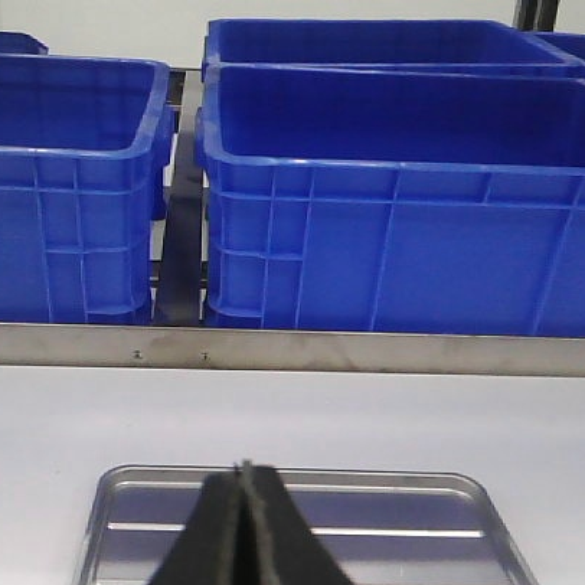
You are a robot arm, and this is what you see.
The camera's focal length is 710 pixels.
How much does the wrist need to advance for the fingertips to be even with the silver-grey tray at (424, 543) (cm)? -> 23.8 cm from the fingertips.
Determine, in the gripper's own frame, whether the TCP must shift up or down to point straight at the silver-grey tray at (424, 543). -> It's down.
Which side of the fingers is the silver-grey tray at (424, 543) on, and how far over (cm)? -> Around 10.6 cm to the right.
